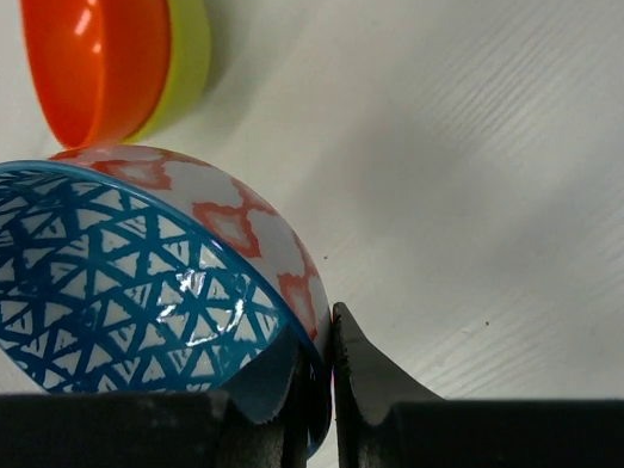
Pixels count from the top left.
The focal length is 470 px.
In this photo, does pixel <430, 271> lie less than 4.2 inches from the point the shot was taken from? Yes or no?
No

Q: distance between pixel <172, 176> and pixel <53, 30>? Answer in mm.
216 millimetres

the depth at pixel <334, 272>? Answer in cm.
27.1 centimetres

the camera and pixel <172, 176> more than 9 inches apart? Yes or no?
No

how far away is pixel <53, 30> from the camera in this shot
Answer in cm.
26.1 centimetres

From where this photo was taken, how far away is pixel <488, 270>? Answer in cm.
22.8 centimetres

